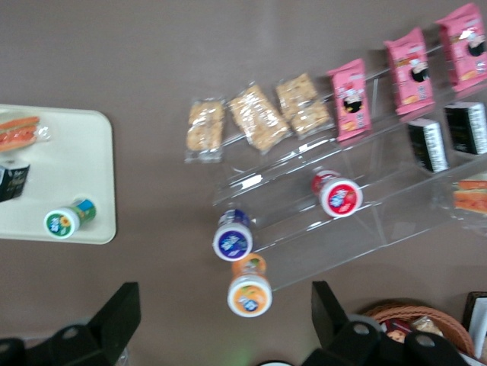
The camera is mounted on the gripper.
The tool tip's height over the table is 0.427 m.
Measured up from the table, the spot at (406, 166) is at 0.000 m.
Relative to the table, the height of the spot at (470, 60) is 0.067 m.
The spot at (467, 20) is 0.062 m above the table.
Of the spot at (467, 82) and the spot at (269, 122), the spot at (269, 122) is lower.
